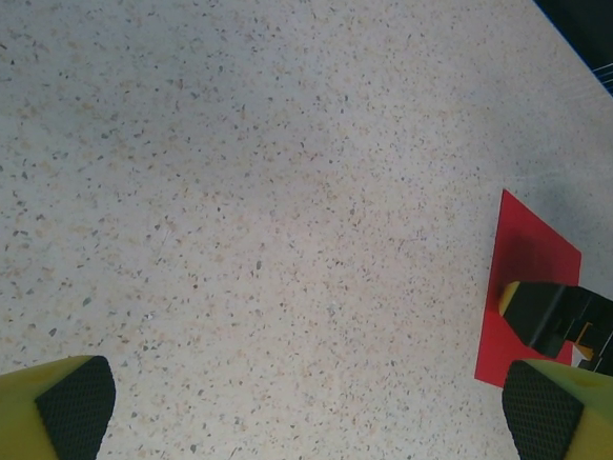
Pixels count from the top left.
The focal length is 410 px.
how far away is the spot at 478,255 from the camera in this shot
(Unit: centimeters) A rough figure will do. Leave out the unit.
39
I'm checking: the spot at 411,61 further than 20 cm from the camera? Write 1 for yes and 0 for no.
1
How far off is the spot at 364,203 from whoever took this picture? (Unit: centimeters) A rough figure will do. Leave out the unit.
30
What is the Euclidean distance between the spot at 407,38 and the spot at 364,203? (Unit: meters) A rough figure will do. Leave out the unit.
0.16
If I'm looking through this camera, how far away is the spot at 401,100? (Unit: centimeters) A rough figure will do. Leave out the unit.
34
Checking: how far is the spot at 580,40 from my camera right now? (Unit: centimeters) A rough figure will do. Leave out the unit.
57
